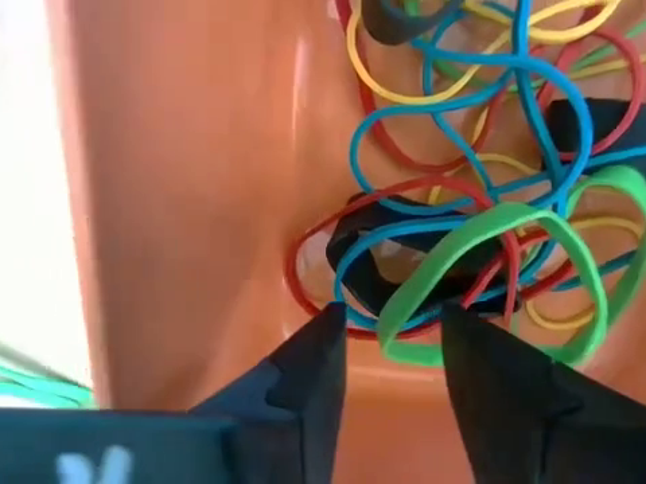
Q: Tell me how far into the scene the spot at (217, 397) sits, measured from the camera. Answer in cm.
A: 6.2 cm
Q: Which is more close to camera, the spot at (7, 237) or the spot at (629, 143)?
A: The spot at (629, 143)
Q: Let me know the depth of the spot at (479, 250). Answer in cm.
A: 10.3 cm
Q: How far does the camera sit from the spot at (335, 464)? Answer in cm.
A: 12.5 cm
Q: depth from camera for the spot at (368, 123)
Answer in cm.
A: 11.1 cm
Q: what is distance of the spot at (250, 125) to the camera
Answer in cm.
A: 10.3 cm
